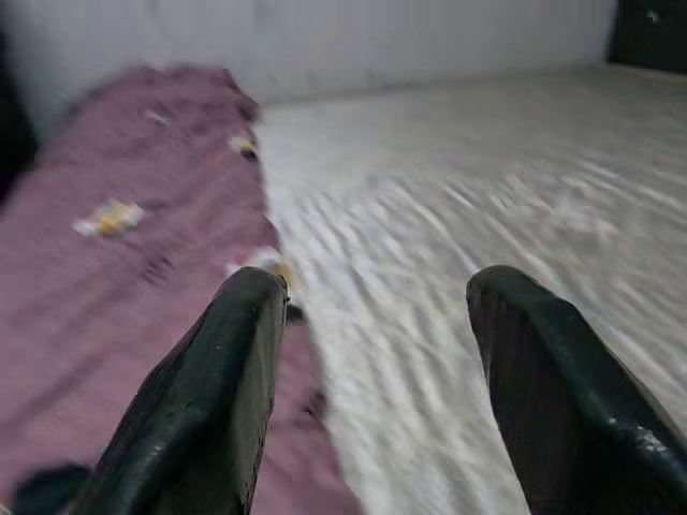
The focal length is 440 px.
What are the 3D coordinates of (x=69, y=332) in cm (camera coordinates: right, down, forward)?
(-27.3, 7.8, 42.9)

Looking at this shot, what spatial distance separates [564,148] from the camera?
2.713 feet

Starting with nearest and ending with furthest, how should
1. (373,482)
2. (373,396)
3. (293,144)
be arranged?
(373,482) < (373,396) < (293,144)

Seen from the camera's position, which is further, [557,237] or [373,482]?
[557,237]

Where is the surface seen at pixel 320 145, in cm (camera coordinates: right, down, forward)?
(-5.3, -23.3, 93.8)

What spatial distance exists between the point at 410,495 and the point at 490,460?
0.206ft

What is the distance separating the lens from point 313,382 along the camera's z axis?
0.349 m

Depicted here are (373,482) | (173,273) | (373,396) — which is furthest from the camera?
(173,273)

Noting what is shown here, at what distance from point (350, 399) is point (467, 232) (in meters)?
0.312

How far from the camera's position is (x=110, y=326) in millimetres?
431

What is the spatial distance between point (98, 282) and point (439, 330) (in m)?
0.392

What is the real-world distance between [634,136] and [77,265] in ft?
3.264

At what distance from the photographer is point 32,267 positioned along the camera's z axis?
552 millimetres

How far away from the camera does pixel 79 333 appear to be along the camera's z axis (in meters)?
0.426

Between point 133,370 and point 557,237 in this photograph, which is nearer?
point 133,370

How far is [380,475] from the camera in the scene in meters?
0.300

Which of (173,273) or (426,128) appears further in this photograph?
(426,128)

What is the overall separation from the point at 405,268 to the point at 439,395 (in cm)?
18.9

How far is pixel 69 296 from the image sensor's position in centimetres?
48.5

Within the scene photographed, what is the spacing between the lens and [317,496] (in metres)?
0.271

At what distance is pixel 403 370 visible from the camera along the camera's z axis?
38.1cm

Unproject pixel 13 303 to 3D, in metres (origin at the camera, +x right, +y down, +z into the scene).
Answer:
(-0.370, 0.055, 0.484)

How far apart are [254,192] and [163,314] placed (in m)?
0.308
